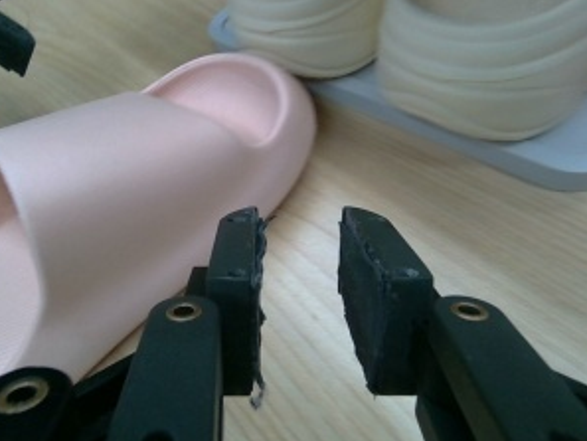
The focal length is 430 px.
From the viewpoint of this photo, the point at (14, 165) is 133 mm away.
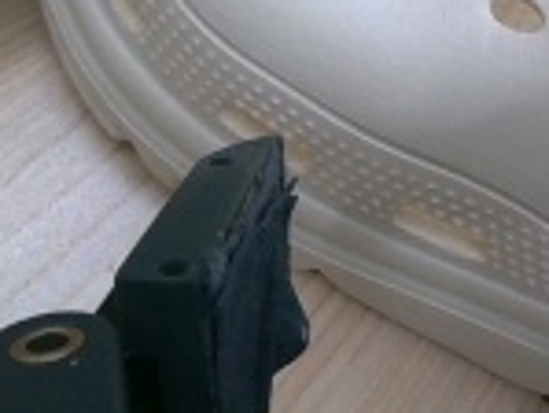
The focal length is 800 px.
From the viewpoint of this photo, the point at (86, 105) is 177 mm away.
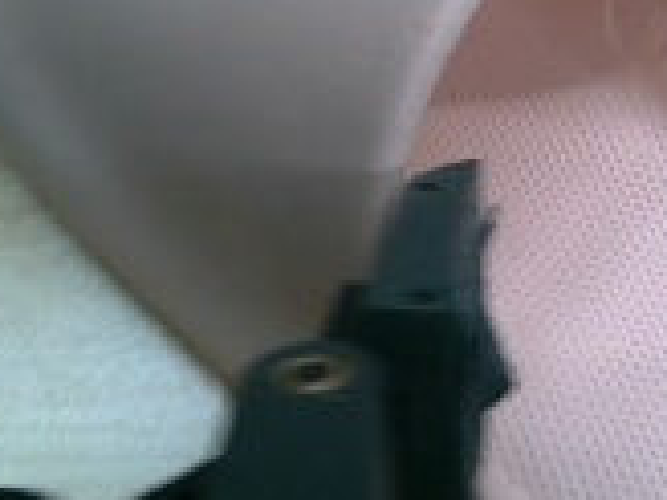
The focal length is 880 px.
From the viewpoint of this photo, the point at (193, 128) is 134 mm away.
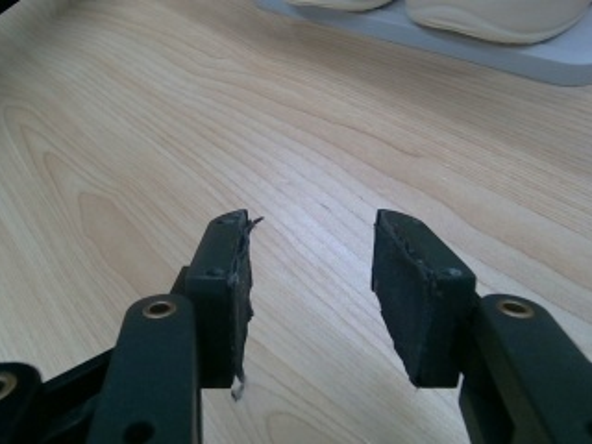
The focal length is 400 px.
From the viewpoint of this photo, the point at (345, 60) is 241 mm away.
